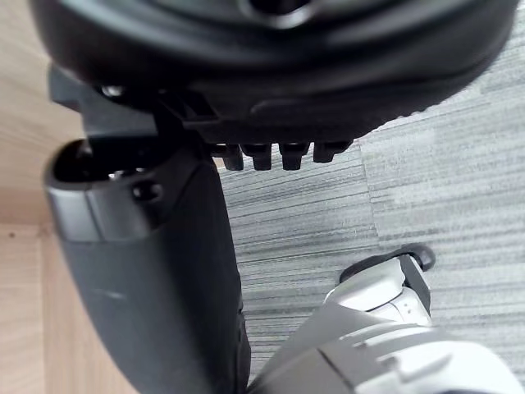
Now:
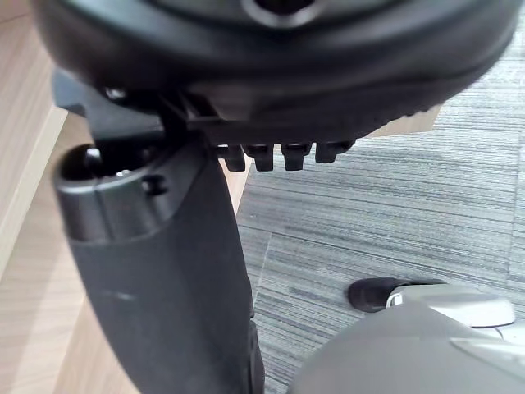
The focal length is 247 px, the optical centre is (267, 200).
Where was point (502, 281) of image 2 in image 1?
[375, 244]
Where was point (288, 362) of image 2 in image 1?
hidden
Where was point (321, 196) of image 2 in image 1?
hidden
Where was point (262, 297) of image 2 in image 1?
hidden
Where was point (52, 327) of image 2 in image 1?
out of view
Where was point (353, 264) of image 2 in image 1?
[263, 272]
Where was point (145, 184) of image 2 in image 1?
on the gripper
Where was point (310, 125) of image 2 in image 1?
on the gripper
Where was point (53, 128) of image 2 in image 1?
out of view
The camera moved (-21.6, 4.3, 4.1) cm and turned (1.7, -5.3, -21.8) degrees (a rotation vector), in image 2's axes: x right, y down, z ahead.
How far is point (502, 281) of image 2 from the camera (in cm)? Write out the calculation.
In image 1: (375, 244)
Lens distortion: small
Without the rotation = (375, 244) rotated by (-1.7, 5.3, 21.8) degrees = (377, 297)
Disparity in x = 377 − 502 = -125 px
Pixels from centre = 377 − 267 = 110 px
Depth = (focal length × move right − pixels from centre × move ahead) ÷ disparity = (247 × (-21.6) − 110 × 4.1) ÷ (-125) = (-5335.2 − 451) ÷ (-125) = -5786.2 ÷ (-125) = 46.3 cm
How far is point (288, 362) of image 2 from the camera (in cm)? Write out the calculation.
In image 1: hidden, so can't triangulate
Estimated depth ≈ 54.8 cm
